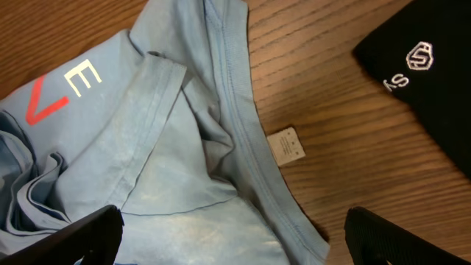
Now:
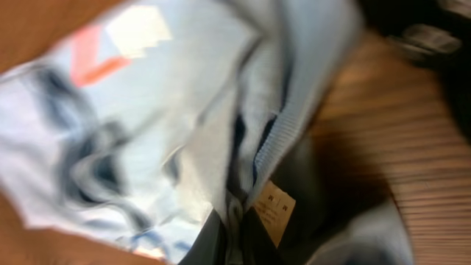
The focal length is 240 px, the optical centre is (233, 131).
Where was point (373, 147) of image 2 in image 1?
[382, 157]
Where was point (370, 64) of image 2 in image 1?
[378, 99]
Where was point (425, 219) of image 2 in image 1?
[419, 210]
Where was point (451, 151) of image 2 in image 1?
[430, 156]
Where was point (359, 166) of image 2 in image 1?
[372, 172]
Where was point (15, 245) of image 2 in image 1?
out of view
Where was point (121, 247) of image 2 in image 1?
out of view
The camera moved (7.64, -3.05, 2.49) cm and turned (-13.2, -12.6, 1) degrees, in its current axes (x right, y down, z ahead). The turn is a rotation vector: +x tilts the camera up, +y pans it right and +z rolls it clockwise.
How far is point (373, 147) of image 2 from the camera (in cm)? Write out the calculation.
Match in image 1: (382, 157)
Lens distortion: small
Corrected for the turn = (382, 157) rotated by (13.2, 12.6, -1) degrees = (469, 97)
Disparity in x = 469 − 373 = 96 px
Pixels from centre = 469 − 233 = 236 px
Depth = (focal length × move right − pixels from centre × move ahead) ÷ disparity = (240 × 7.64 − 236 × 2.49) ÷ 96 = (1833.6 − 587.64) ÷ 96 = 1245.96 ÷ 96 = 13.0 cm
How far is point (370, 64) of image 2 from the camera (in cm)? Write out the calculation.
Match in image 1: (378, 99)
Lens distortion: small
Corrected for the turn = (378, 99) rotated by (13.2, 12.6, -1) degrees = (476, 23)
Disparity in x = 476 − 370 = 106 px
Pixels from centre = 476 − 233 = 243 px
Depth = (focal length × move right − pixels from centre × move ahead) ÷ disparity = (240 × 7.64 − 243 × 2.49) ÷ 106 = (1833.6 − 605.07) ÷ 106 = 1228.53 ÷ 106 = 11.6 cm
